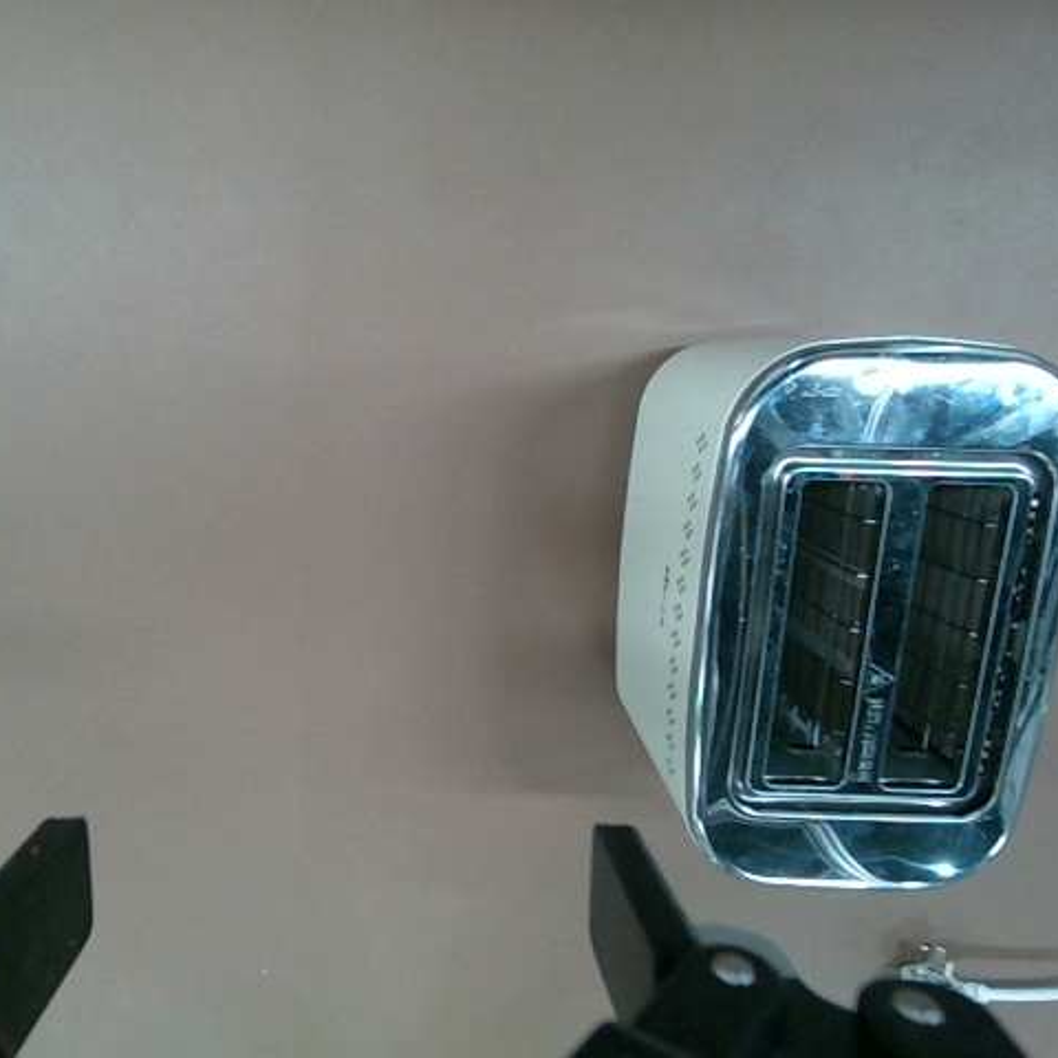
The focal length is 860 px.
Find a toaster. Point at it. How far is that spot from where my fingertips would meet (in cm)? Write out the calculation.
Where the fingertips would meet: at (348, 843), depth ~ 16.4 cm
Toaster: at (851, 512), depth ~ 36.3 cm
Ahead = object depth - fingertip depth = 36.3 - 16.4 = 19.9 cm
Right of the fingertips ~ 20.2 cm
Down from the fingertips ~ -6.8 cm
Distance = sqrt(ahead**2 + right**2 + down**2) = sqrt(19.9**2 + 20.2**2 + (-6.8)**2) = 29.2 cm
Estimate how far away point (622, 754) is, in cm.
57.0
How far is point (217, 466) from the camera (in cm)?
53.3
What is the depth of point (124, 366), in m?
0.52
